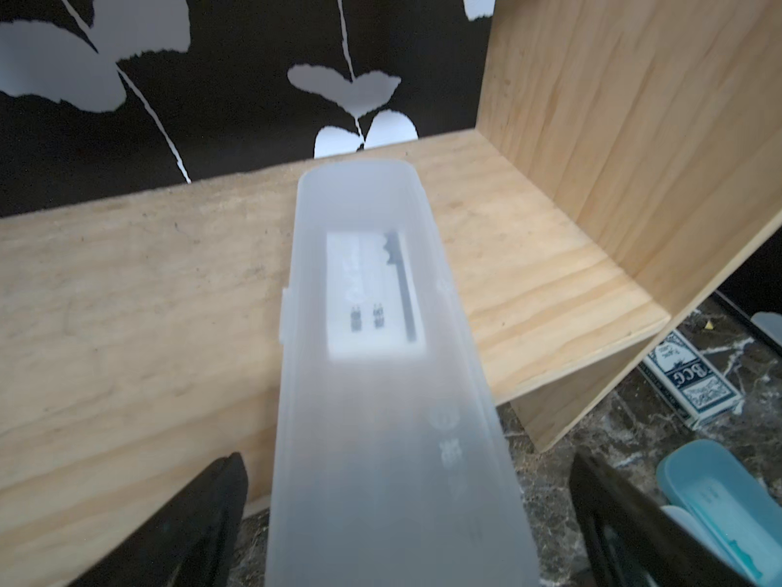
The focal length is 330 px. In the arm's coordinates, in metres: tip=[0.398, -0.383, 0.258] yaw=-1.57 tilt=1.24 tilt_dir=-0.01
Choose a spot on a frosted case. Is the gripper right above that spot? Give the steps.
Frosted case: at (372, 355)
Where the gripper would land: (410, 494)
Offset right in the image ~ -0.016 m
Offset up in the image ~ 0.046 m
Image right, in the arm's axes = (cos(yaw), sin(yaw)) = (cos(-1.57), sin(-1.57)) = (0.001, -1.000)
Image up, in the arm's axes = (-sin(yaw), cos(yaw)) = (1.000, 0.001)
Move = offset right * image right + offset up * image up = -0.016 * (0.001, -1.000) + 0.046 * (1.000, 0.001) = (0.046, 0.016) m
Goal = tip + move = (0.398, -0.383) + (0.046, 0.016) = (0.444, -0.367) m
Length of the move = sqrt(0.046**2 + 0.016**2) = 0.049 m
Lined up (within 0.02 m)? 0.049 >= 0.02, so no
